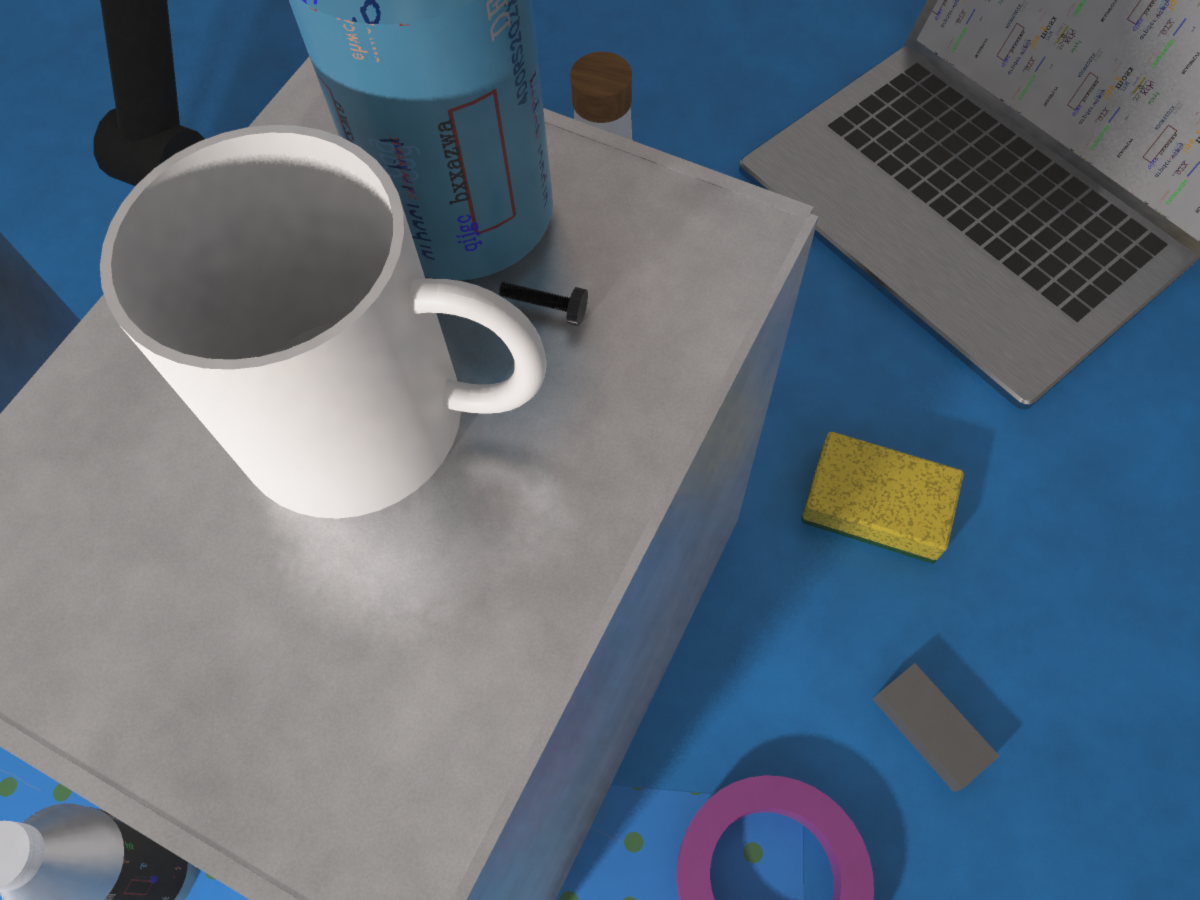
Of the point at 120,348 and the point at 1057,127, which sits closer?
the point at 120,348

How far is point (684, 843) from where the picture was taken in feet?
1.901

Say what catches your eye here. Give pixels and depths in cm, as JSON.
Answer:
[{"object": "sponge", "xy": [883, 497], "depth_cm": 66.6}, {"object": "bolt", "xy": [550, 300], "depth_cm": 37.1}]

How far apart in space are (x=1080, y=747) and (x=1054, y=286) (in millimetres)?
346

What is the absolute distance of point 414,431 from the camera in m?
0.320

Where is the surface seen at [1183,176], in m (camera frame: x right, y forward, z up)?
(0.449, 0.754, 0.210)

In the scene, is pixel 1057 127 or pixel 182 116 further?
pixel 182 116

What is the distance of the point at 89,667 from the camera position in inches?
12.73

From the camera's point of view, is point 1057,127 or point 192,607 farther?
point 1057,127

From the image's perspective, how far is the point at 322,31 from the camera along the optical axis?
0.283 metres

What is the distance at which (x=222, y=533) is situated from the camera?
13.50 inches

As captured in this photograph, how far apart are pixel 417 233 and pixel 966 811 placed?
48.9 centimetres

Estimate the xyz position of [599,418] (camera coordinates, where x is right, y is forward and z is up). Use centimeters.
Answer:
(0.0, 35.9, 1.2)

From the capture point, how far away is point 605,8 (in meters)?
0.923

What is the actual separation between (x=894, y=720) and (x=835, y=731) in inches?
1.49

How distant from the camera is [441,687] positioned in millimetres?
317

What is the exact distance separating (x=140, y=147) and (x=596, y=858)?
562mm

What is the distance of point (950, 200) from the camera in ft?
2.617
